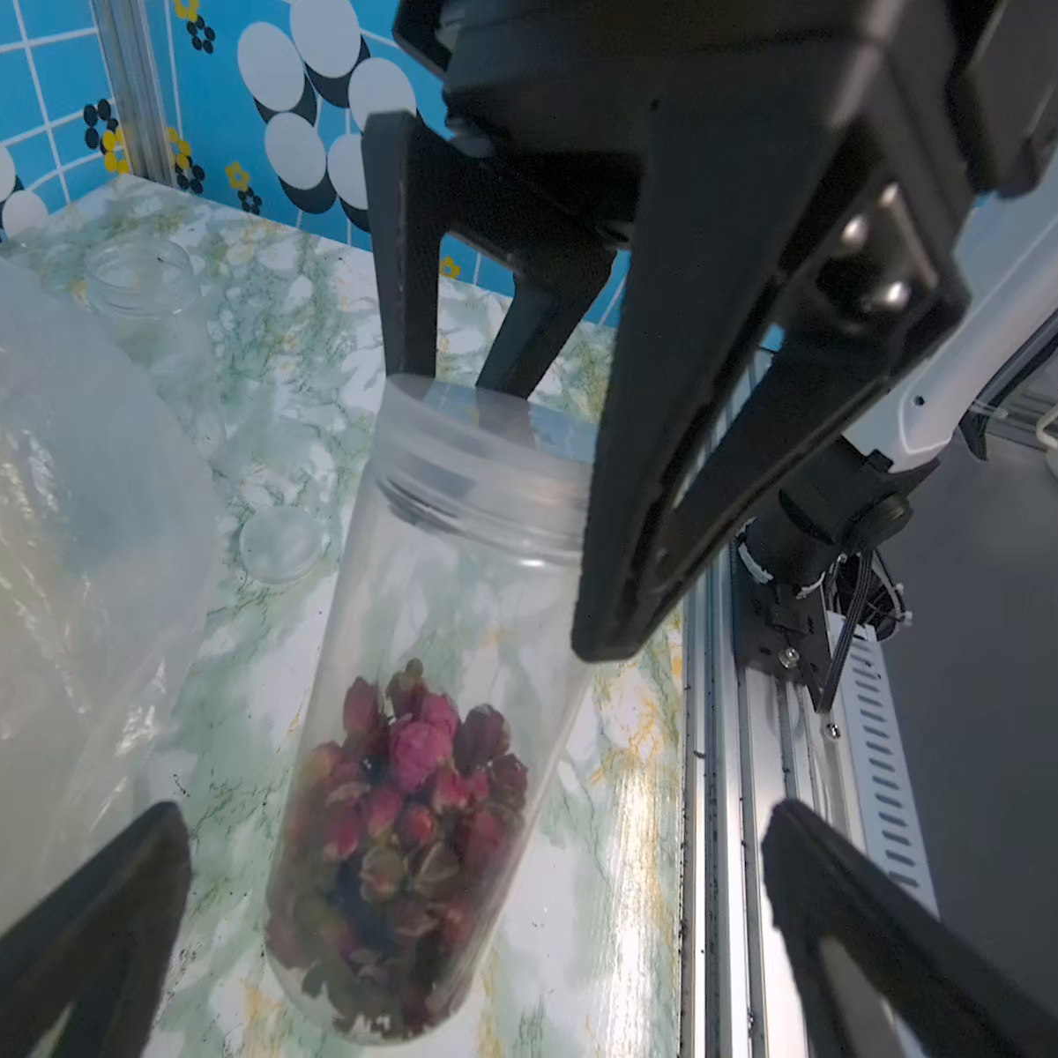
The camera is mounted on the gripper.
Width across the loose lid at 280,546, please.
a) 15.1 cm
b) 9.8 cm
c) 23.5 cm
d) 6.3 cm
d)
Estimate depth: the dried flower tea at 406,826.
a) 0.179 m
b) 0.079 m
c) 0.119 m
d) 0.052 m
c)
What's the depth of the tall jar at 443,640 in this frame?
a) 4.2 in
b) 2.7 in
a)
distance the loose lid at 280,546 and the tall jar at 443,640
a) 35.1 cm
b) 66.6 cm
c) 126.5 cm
a)
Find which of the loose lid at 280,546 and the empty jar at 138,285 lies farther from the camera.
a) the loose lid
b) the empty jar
b)
